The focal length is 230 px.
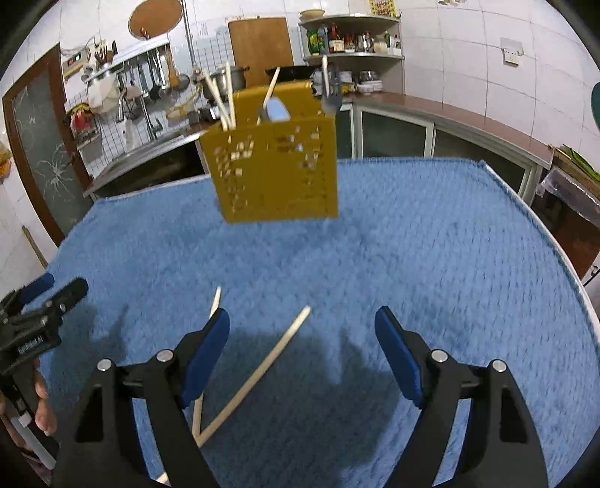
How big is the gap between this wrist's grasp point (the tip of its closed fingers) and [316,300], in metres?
0.076

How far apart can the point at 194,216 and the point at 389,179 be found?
318 millimetres

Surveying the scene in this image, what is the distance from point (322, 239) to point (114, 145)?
1.620 m

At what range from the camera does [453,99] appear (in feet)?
3.324

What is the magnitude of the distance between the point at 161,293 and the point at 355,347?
8.29 inches

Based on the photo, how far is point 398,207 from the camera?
29.2 cm

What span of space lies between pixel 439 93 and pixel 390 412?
67.88 inches

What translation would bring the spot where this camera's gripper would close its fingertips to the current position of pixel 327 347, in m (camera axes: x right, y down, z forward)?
(0.020, 0.043, 0.040)

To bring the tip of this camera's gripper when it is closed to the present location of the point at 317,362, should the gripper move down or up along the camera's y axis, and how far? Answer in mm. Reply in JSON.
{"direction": "down", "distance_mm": 52}

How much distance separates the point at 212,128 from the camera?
24.5 centimetres

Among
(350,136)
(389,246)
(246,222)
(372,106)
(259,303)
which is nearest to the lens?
(259,303)

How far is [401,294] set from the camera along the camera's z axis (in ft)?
0.640

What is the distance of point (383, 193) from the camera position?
320 millimetres

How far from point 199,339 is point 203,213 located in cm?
29.4

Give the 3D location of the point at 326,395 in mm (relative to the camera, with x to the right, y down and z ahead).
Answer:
(18, 106, 140)

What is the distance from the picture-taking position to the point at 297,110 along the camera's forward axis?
0.866ft

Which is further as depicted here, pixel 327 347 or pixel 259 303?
pixel 259 303

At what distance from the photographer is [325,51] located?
4.024 feet

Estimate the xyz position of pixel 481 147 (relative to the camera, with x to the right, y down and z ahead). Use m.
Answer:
(0.724, -0.398, 0.649)

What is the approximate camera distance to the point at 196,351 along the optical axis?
74 mm

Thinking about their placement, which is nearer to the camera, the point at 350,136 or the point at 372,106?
the point at 372,106

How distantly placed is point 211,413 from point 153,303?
5.59 inches

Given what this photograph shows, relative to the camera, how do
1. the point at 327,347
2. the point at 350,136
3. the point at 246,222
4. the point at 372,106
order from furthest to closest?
the point at 350,136 → the point at 372,106 → the point at 246,222 → the point at 327,347

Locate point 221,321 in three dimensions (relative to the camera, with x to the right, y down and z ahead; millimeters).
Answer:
(-37, 34, 99)

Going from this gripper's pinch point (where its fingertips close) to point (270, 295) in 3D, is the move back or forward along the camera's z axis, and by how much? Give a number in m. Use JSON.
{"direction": "forward", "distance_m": 0.083}

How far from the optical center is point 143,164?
867 millimetres

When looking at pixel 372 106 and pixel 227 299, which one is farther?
pixel 372 106
